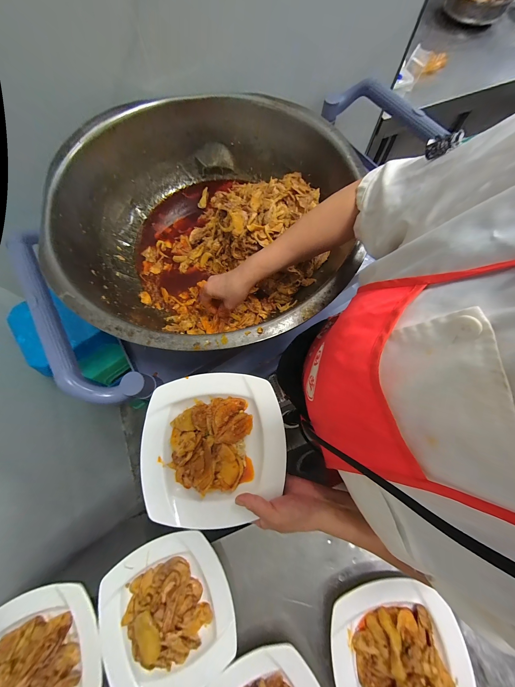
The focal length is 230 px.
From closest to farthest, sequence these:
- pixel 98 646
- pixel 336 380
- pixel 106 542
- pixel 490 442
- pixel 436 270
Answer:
1. pixel 490 442
2. pixel 436 270
3. pixel 336 380
4. pixel 98 646
5. pixel 106 542

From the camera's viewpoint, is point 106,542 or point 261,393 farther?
point 106,542

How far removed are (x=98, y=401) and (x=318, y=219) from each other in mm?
471

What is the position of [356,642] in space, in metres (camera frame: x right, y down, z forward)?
(0.154, 0.463, 0.353)

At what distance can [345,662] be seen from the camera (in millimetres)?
340

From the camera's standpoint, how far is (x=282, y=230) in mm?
461

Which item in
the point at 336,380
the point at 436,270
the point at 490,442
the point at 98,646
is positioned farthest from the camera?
the point at 98,646

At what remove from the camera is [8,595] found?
53.8cm

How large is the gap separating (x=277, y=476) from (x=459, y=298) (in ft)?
0.966

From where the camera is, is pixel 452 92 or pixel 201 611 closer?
pixel 201 611

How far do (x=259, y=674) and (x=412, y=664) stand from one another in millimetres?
218

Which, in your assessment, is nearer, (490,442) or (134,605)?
(490,442)

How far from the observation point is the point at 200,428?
1.049 ft

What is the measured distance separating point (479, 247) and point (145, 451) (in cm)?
42.3

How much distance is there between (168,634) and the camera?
1.082ft

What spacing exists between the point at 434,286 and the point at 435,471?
0.145 m

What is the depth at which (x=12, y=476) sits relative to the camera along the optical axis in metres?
0.713

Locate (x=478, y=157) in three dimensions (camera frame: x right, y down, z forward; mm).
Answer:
(168, -141, 173)

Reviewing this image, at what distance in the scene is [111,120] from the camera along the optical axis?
1.549 feet

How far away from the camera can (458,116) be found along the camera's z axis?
32.93 inches

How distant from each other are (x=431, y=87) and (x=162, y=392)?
1268 mm

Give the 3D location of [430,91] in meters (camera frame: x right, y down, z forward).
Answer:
(0.584, -0.851, 0.768)

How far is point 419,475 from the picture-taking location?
7.16 inches
